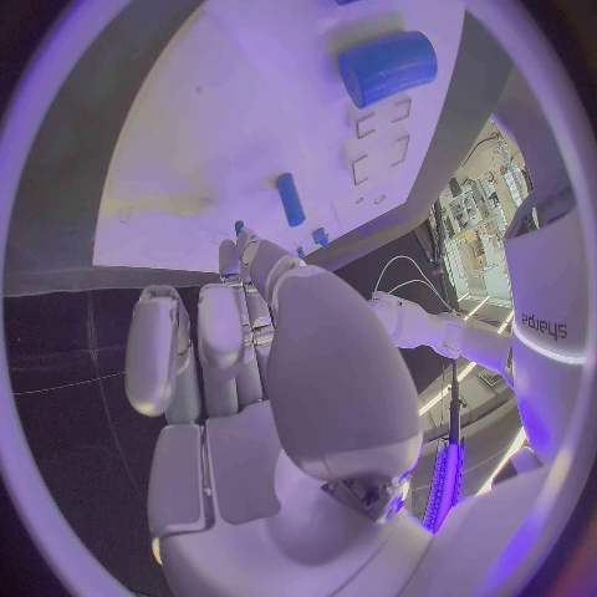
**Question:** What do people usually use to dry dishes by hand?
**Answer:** A tea towel.

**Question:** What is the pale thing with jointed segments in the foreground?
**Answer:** It is a robotic hand.

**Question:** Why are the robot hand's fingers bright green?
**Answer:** They aren't green; they're pale grey-white.

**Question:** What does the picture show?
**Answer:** A pale robotic hand reaches toward a white surface with several blue cylindrical pieces on it, with part of a robot and a room in view at the right.

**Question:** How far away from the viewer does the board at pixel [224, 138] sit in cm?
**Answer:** 9.8

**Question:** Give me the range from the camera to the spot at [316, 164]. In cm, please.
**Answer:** 15.7

